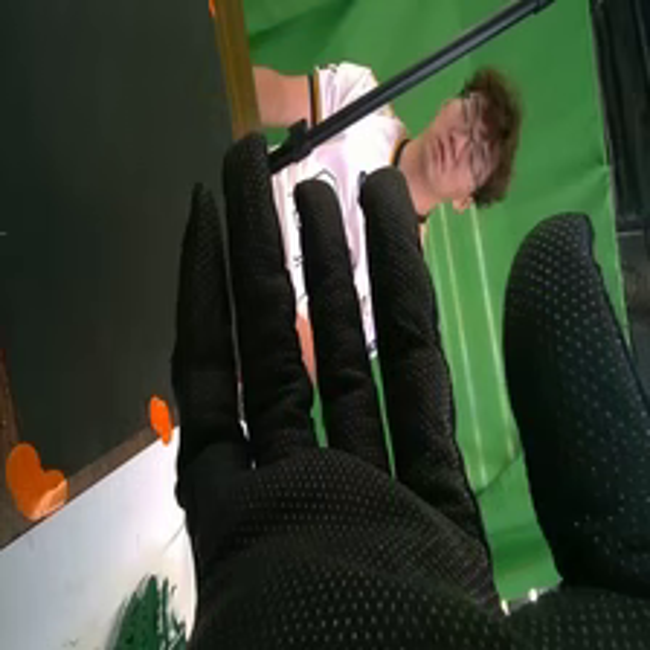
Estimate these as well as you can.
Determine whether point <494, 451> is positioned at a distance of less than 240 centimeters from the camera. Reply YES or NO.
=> YES
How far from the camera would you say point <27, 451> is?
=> about 14.7 centimeters
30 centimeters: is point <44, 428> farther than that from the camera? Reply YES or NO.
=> NO
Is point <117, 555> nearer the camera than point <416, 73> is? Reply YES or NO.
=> YES
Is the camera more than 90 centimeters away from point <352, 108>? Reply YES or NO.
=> NO
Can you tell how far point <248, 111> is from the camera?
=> about 50.4 centimeters
